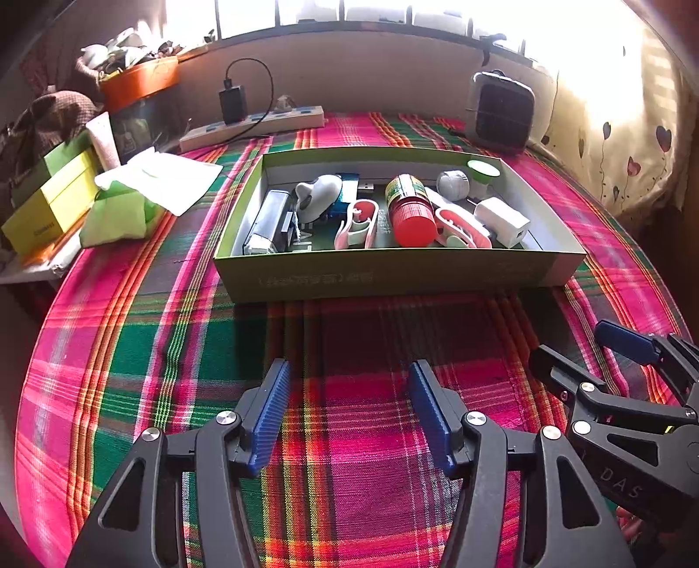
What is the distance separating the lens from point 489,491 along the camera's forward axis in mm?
43

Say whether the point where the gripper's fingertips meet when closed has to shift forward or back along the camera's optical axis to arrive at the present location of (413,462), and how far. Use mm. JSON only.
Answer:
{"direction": "back", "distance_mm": 32}

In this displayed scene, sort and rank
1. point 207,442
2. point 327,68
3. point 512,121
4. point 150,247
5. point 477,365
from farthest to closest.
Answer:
point 327,68 > point 512,121 > point 150,247 > point 477,365 > point 207,442

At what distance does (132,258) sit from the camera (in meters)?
0.183

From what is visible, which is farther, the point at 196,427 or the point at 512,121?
the point at 512,121

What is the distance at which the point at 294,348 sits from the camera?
0.443 feet

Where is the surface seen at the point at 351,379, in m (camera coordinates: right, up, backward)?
(0.001, -0.040, -0.125)

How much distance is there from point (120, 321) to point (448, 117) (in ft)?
2.183

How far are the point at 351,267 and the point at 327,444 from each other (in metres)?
0.085

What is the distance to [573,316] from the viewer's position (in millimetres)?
146

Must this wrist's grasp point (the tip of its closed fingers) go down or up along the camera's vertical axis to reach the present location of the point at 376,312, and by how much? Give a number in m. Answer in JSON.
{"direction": "up", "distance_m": 0.026}

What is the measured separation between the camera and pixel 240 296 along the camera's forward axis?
0.476 feet

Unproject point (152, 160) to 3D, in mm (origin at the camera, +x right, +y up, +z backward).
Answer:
(-233, 162, -225)

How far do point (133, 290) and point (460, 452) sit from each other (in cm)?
22.7

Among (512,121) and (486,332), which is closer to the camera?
(486,332)

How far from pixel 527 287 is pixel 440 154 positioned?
15.2cm

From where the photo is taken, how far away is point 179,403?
0.112 meters

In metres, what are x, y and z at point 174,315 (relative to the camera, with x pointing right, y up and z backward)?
(-0.112, -0.012, -0.147)

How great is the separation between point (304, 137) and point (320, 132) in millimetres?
31

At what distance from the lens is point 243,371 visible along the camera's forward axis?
0.126 metres

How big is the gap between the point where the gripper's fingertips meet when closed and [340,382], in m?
0.009

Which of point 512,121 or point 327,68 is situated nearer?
point 512,121

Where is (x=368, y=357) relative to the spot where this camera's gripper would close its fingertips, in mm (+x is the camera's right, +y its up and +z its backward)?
(10, 5, -2)

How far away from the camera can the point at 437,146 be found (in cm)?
33.0

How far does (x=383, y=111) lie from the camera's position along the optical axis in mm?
488

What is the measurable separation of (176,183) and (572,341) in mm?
378

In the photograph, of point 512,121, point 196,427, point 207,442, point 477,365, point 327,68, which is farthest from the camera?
point 327,68
